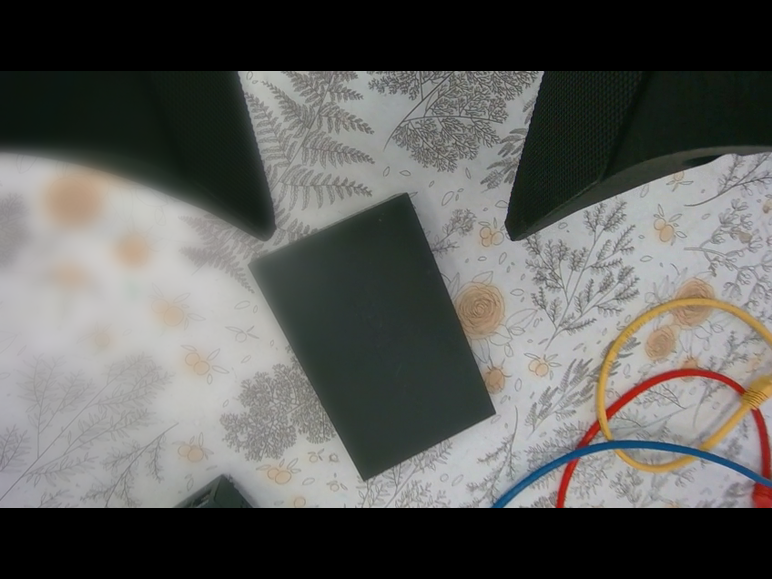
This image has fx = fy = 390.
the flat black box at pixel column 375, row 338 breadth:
9.8 cm
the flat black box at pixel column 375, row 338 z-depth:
23.8 cm
